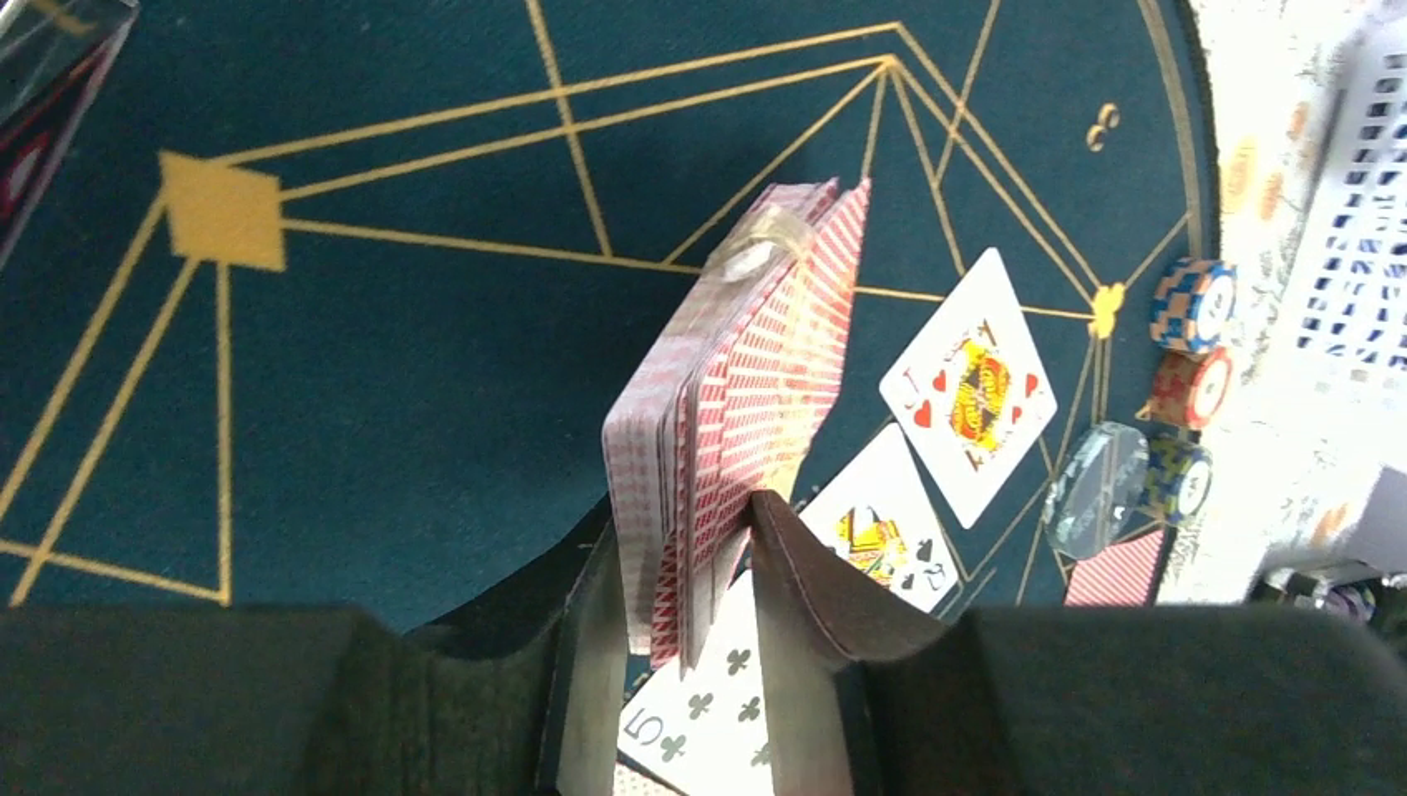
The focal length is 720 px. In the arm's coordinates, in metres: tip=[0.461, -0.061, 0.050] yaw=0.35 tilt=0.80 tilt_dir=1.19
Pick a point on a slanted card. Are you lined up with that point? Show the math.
Slanted card: at (964, 388)
Going straight down, the gripper lands at: (624, 449)
Gap right in the image ≈ 0.130 m
Gap up in the image ≈ -0.005 m (as if seen from straight overhead; perspective puts the point's pixel above the landing spot)
Image right, in the arm's axes = (cos(yaw), sin(yaw)) = (cos(0.35), sin(0.35)) = (0.939, 0.343)
Image up, in the arm's axes = (-sin(yaw), cos(yaw)) = (-0.343, 0.939)
Move = gap right · image right + gap up · image up = 0.130 · (0.939, 0.343) + (-0.005) · (-0.343, 0.939) = (0.124, 0.040) m
Goal = tip + move = (0.461, -0.061) + (0.124, 0.040) = (0.585, -0.021) m
Distance to move = √(0.124² + 0.040²) = 0.130 m
Lined up (within 0.02 m)? 0.130 ≥ 0.02, so no
